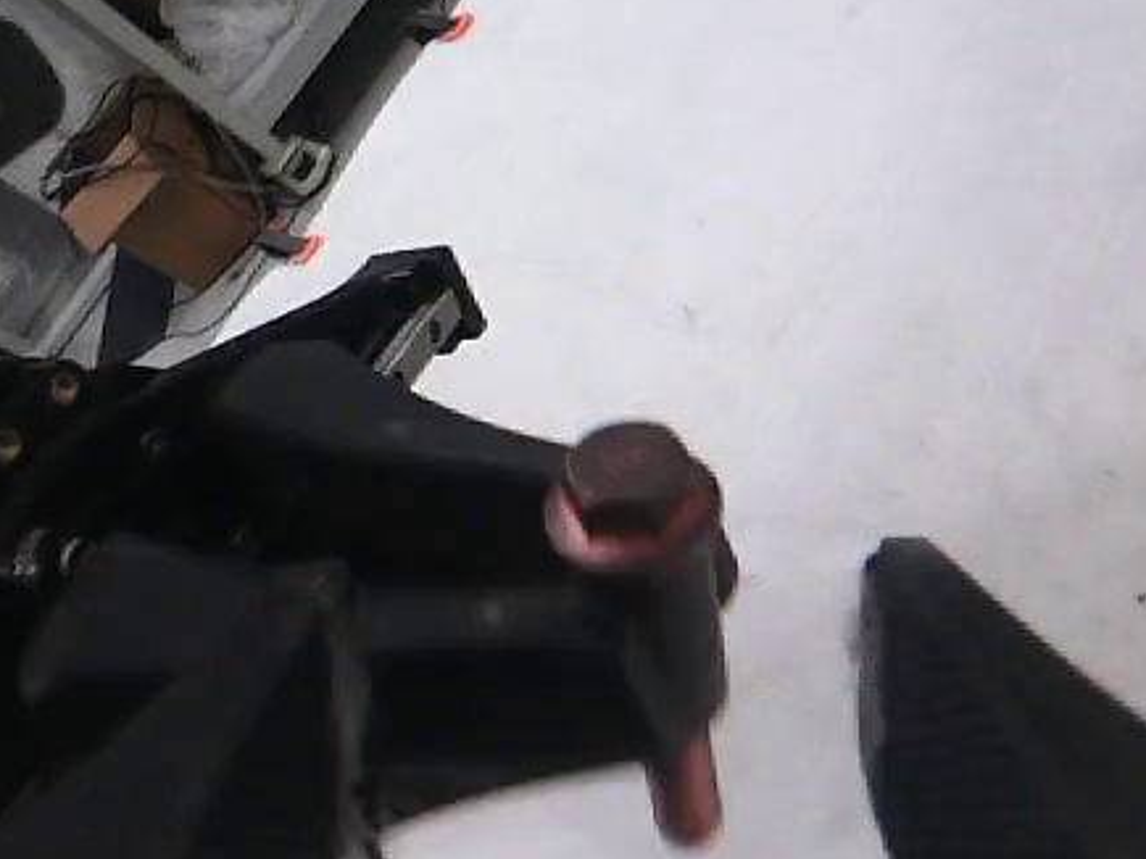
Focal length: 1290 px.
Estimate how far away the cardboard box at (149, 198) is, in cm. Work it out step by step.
Physical span: about 33.8 cm
Opposite edges: (101, 129), (210, 284)
Span in the image = sqrt((210 - 101)^2 + (284 - 129)^2) = 189 px
Depth = focal length * physical span / span in the image = 1290 * 33.8 / 189 = 230.7 cm
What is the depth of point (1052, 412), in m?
0.38
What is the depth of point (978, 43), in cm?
48.7
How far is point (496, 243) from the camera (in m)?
0.61
